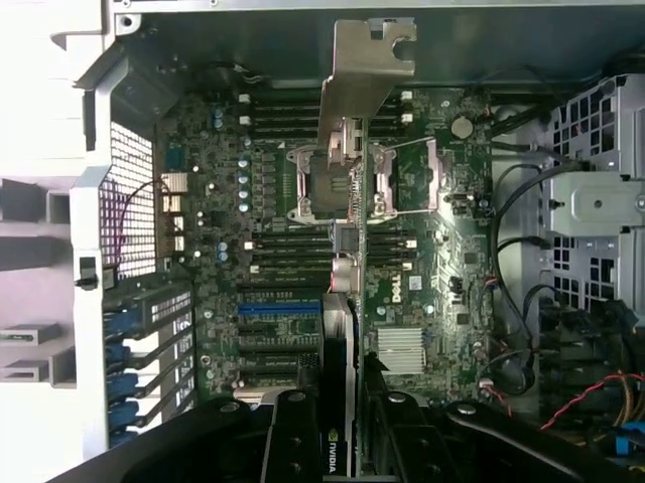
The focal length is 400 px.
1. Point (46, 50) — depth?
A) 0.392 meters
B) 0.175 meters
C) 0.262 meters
A
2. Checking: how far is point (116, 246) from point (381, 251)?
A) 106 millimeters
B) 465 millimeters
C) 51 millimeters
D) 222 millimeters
D
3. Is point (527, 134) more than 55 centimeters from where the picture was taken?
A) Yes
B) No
B
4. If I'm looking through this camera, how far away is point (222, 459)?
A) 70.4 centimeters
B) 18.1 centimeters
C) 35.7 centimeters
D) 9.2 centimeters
D
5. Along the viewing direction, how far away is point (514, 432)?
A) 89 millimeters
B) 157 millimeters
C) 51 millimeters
A
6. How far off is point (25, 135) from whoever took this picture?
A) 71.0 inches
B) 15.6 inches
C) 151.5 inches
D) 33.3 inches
B
